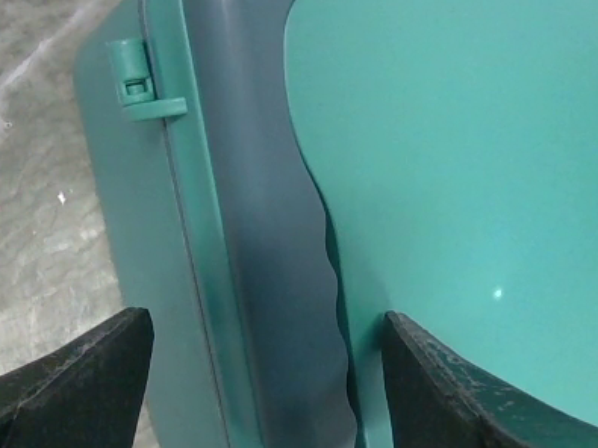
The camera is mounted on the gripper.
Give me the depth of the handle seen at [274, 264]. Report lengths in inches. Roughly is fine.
Roughly 5 inches.
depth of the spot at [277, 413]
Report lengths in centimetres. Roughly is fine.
Roughly 14 centimetres.
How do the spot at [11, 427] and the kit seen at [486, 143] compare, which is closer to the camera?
The spot at [11, 427].
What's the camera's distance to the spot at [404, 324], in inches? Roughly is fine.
Roughly 5 inches.
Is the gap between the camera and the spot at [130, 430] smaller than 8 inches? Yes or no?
Yes.
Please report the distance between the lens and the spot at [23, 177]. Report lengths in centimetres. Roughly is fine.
Roughly 24 centimetres.
